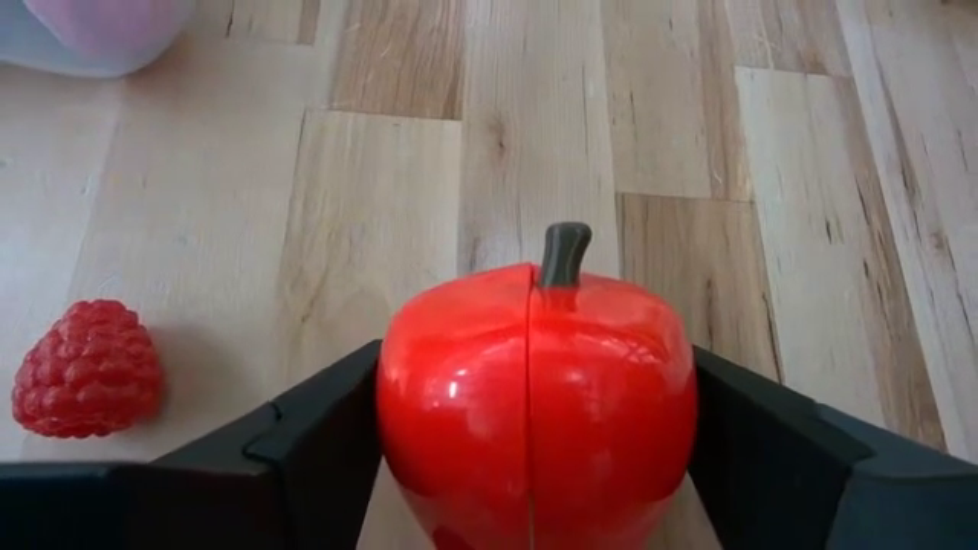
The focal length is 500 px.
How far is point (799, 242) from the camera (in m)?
0.142
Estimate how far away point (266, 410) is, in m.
0.071
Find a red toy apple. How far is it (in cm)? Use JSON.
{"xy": [538, 379], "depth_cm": 7.0}
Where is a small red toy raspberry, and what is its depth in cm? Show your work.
Position in the image: (89, 375)
Edge pixels: (87, 301), (87, 436)
Apparent size = 436 - 301 = 135 px
Actual size ≈ 2.7 cm
Distance = focal length × actual size / apparent size = 500 × 2.7 / 135 = 10.0 cm
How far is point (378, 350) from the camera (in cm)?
9.7
